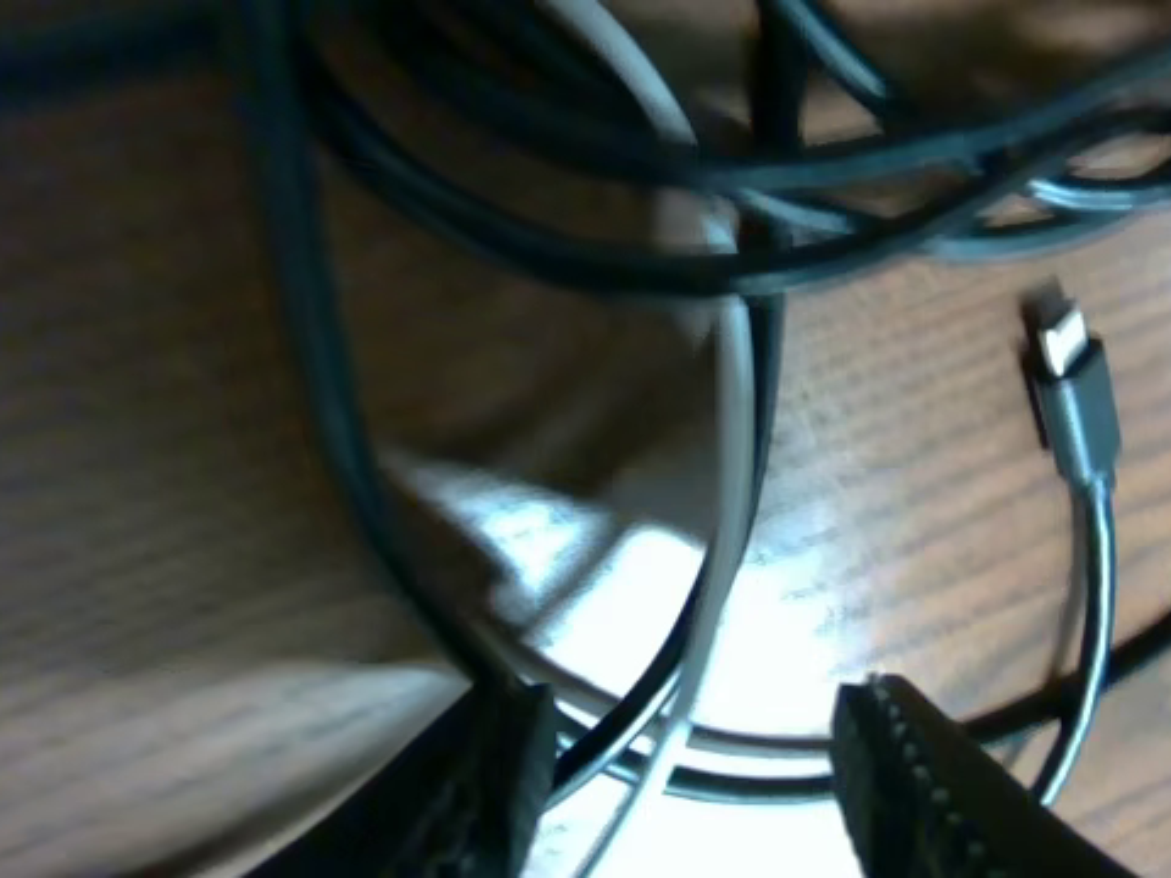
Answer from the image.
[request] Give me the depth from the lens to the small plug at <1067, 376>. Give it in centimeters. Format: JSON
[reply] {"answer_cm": 11.8}
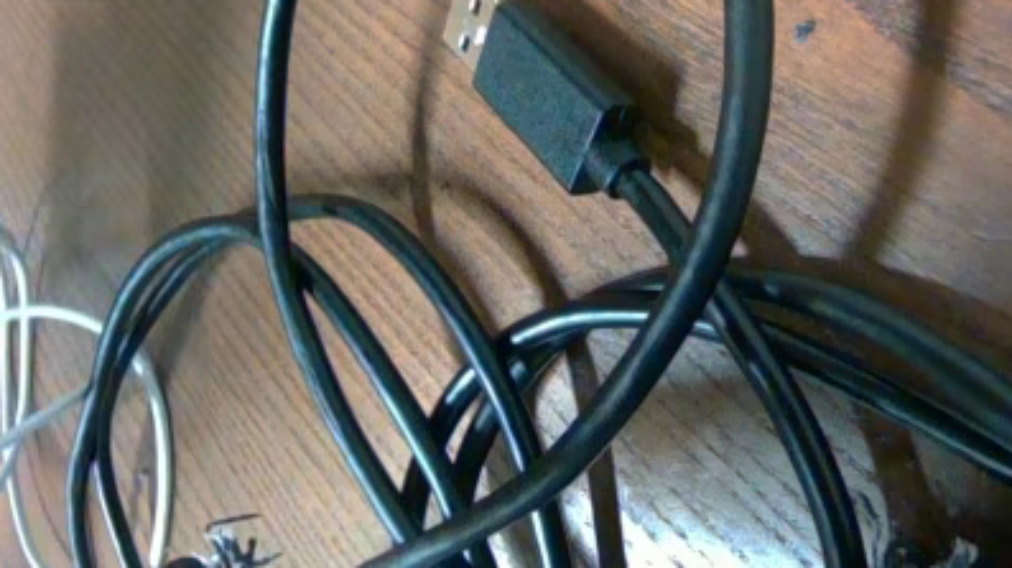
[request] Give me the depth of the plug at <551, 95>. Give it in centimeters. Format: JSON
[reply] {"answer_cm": 11.4}
